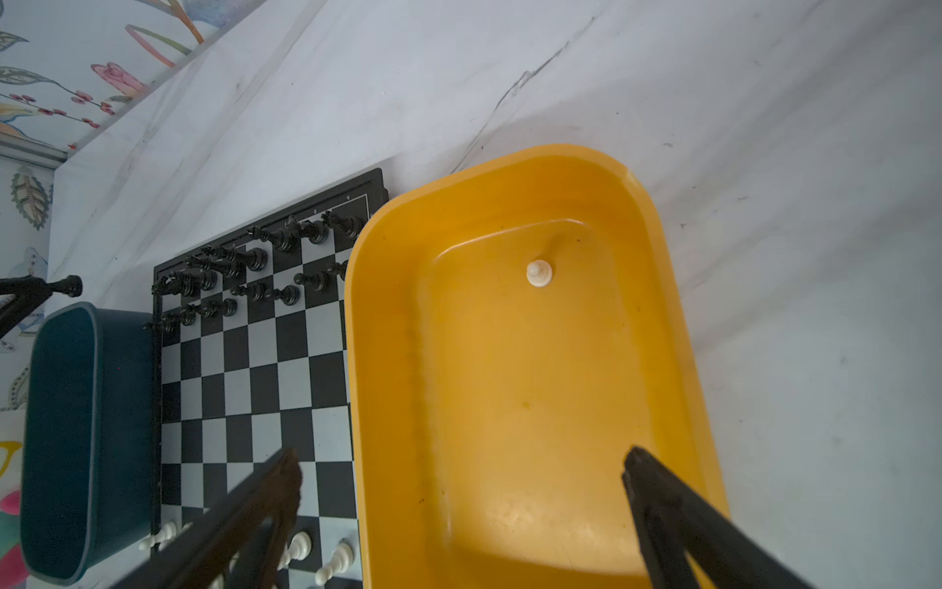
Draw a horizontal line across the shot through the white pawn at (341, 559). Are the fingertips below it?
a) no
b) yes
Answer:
a
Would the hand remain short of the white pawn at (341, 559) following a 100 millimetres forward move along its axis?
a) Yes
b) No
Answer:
b
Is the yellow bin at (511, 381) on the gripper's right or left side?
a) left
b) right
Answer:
b
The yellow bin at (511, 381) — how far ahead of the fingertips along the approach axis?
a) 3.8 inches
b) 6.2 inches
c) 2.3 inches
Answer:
a
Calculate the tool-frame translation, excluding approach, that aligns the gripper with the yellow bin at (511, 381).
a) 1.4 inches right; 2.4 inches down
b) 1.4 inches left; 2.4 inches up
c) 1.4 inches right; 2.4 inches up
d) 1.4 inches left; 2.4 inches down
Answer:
a
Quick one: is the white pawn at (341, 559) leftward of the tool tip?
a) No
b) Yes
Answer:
b
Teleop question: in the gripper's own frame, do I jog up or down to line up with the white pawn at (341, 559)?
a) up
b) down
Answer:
b
